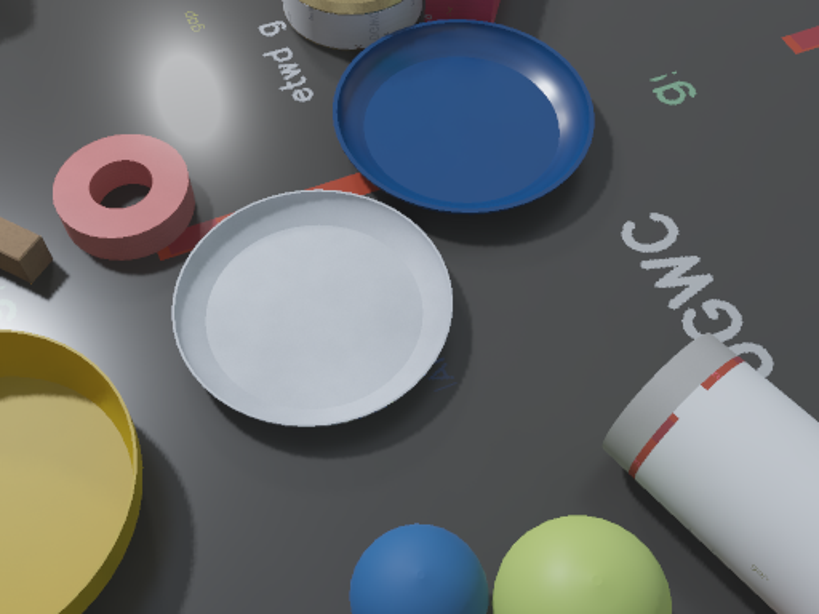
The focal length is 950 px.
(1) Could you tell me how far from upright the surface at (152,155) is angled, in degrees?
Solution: 90°
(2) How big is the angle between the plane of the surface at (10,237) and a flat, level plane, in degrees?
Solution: 0°
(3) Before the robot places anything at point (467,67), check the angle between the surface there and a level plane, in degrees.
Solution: 0°
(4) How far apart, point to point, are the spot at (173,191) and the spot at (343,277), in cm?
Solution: 9.7cm
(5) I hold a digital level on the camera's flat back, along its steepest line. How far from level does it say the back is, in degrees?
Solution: 32°
